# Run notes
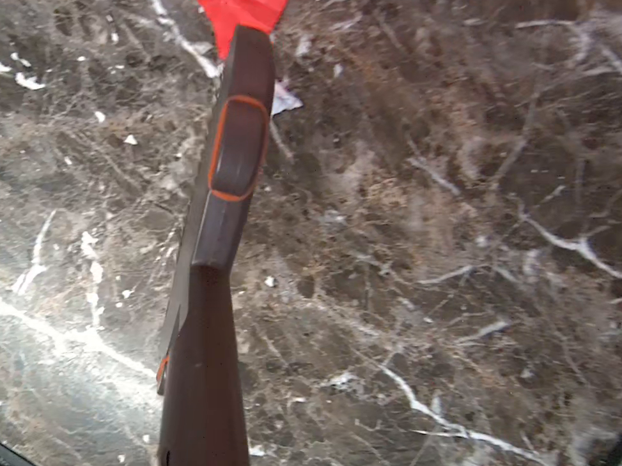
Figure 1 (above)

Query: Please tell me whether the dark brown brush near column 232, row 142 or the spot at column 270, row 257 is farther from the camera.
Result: spot at column 270, row 257
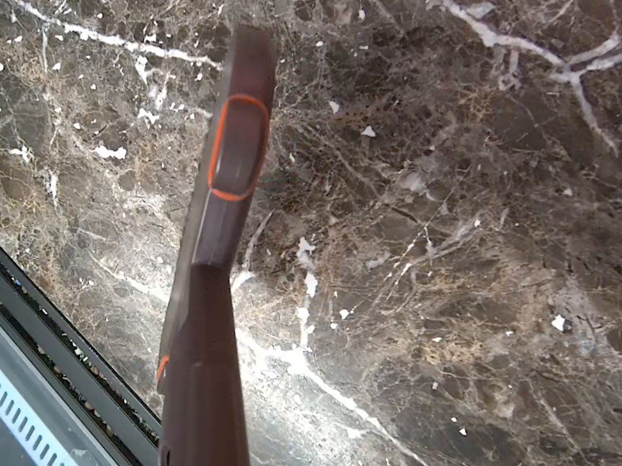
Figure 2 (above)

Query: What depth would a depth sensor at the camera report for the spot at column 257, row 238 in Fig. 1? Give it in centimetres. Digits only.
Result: 34.1
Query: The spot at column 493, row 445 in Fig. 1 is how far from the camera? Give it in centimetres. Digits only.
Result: 39.6
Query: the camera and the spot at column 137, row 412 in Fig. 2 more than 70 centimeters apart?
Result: no
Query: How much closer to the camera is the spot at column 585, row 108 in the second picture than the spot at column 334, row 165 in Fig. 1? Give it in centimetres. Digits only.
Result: 6.9
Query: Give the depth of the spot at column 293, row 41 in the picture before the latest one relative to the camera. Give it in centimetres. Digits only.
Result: 34.2
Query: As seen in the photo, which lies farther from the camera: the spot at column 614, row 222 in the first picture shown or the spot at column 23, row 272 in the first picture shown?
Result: spot at column 614, row 222 in the first picture shown
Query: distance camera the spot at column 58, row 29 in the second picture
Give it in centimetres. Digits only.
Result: 35.2
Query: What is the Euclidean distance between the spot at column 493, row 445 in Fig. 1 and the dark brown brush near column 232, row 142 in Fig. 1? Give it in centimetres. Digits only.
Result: 36.7
